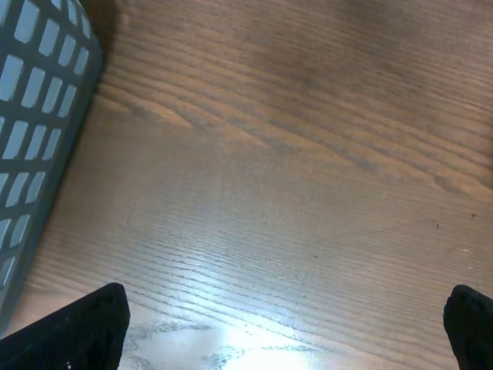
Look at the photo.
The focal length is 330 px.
- Determine the axial distance between the fingertips and the grey plastic basket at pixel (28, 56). I need it in millimeters.
- about 145 millimetres
- How far left/right must the TCP travel to sit in line with the grey plastic basket (millimeters)?
- 157 millimetres left
